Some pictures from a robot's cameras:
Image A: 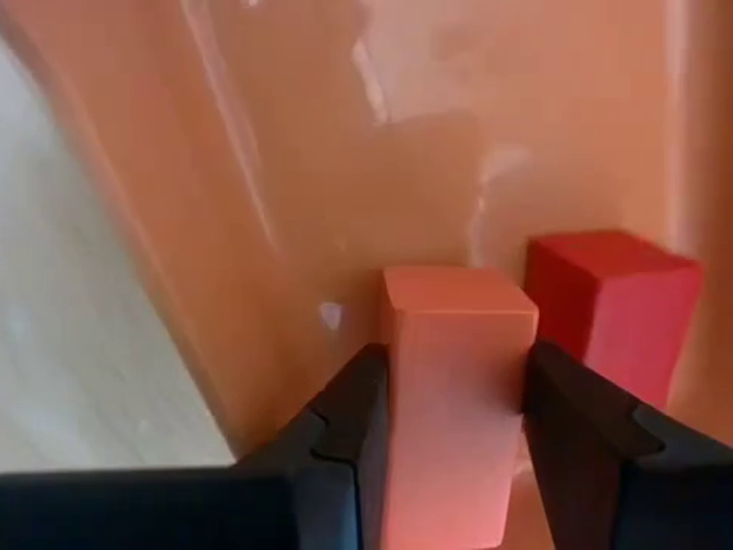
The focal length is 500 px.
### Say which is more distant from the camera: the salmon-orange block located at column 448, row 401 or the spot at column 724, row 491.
salmon-orange block located at column 448, row 401

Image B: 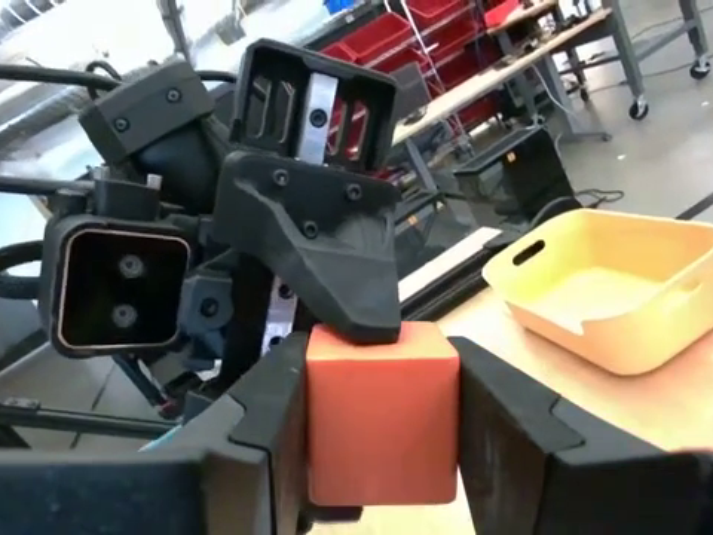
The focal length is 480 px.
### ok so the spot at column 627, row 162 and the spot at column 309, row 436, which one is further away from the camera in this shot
spot at column 627, row 162

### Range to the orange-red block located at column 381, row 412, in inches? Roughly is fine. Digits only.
4

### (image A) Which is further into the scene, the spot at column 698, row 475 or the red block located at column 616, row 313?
red block located at column 616, row 313

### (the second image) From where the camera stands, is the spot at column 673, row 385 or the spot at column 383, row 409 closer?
spot at column 383, row 409

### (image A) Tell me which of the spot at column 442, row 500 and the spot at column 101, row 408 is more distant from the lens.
spot at column 101, row 408

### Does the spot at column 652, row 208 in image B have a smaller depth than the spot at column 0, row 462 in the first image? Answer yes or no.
No

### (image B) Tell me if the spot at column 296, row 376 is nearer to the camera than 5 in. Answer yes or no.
Yes

